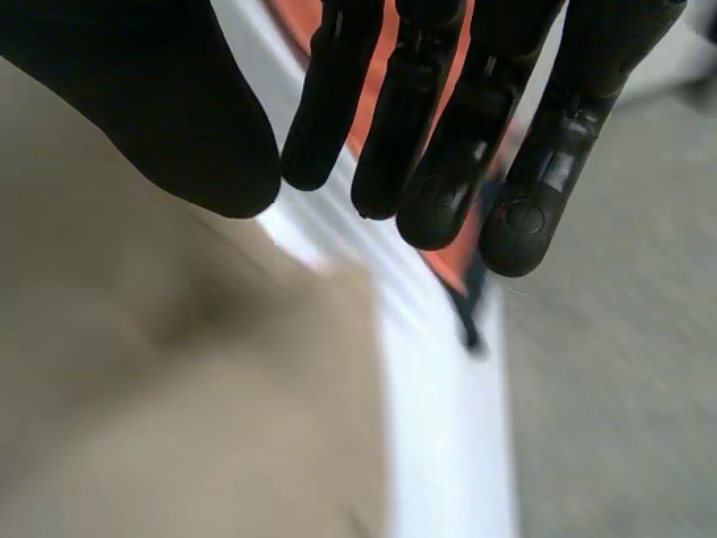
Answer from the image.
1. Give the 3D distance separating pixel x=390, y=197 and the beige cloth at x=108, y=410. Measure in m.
0.124 m.
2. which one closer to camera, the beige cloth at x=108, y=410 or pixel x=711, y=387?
The beige cloth at x=108, y=410.
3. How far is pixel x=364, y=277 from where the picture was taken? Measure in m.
0.375 m.
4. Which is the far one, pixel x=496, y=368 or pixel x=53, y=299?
Pixel x=496, y=368.
